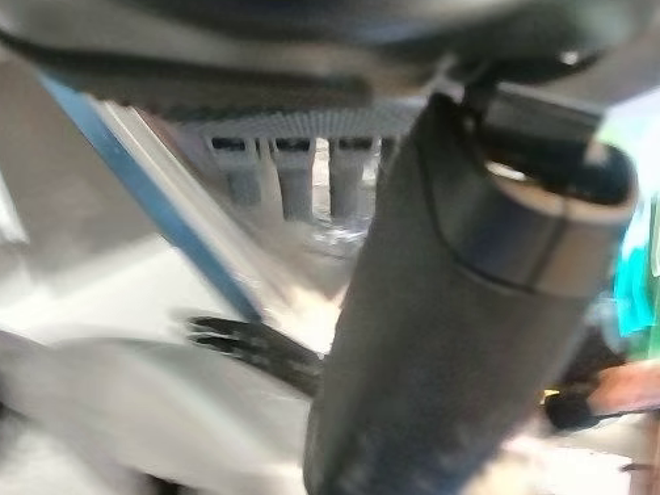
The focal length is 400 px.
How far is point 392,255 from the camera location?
6.6cm

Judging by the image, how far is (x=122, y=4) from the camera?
0.168 feet

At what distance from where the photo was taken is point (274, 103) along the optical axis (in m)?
0.068

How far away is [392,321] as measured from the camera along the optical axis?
0.068 m

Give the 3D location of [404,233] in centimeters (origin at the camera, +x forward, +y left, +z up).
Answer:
(6.2, -1.2, 0.2)

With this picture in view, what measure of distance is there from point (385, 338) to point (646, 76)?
0.056 metres

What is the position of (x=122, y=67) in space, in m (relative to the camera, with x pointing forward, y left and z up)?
(0.060, 0.030, 0.026)

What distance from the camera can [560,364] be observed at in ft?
0.206

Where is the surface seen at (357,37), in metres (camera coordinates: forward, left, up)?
(0.051, -0.003, 0.027)

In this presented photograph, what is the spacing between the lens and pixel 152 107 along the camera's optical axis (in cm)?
7.1

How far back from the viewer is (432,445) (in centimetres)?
7.4

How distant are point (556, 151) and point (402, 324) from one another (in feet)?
0.113

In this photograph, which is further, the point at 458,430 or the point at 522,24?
the point at 458,430

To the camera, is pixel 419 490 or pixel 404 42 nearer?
pixel 404 42

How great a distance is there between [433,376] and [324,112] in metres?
0.050

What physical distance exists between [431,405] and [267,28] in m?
0.064

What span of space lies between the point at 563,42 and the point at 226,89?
0.049 meters

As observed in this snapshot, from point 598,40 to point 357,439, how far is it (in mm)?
80

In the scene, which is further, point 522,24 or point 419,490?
point 419,490

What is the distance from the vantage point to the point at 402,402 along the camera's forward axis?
72mm

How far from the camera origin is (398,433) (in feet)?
0.250
